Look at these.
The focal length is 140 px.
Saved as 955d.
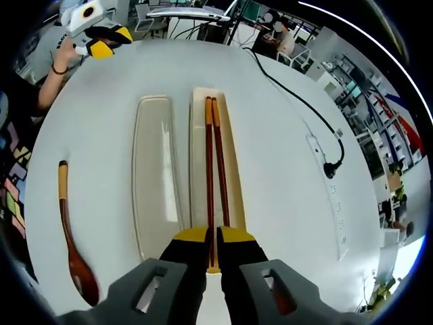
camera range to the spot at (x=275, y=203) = 17.5 centimetres
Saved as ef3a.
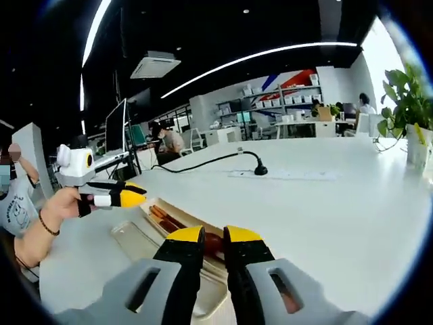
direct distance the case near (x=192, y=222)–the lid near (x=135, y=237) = 10.8 centimetres
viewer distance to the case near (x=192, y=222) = 20.3 centimetres
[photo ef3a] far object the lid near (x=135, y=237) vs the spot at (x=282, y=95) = The spot at (x=282, y=95)
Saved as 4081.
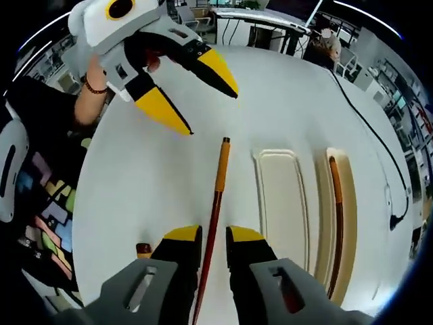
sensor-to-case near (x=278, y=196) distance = 13.2 centimetres
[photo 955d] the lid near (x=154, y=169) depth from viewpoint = 15.1 centimetres
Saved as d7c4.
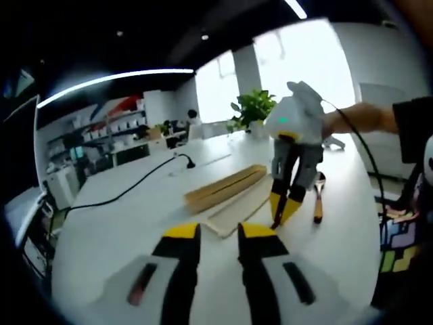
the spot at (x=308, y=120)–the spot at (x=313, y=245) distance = 16.2 centimetres
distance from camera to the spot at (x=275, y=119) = 15.1 centimetres
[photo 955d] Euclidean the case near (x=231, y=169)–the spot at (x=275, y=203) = 8.0 centimetres
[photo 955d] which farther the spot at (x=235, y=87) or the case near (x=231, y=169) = The spot at (x=235, y=87)
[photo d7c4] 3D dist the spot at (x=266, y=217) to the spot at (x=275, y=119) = 16.0 centimetres
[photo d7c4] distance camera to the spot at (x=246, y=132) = 138.0 centimetres
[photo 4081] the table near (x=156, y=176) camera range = 14.0 centimetres
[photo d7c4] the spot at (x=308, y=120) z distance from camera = 13.3 centimetres
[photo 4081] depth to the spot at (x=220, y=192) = 13.1 centimetres
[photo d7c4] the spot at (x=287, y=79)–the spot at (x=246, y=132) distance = 163.0 centimetres
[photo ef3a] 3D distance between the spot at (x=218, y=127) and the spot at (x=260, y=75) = 255.2 centimetres
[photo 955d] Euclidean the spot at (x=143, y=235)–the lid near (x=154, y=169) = 7.3 centimetres
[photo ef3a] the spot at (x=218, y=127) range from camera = 425.8 centimetres
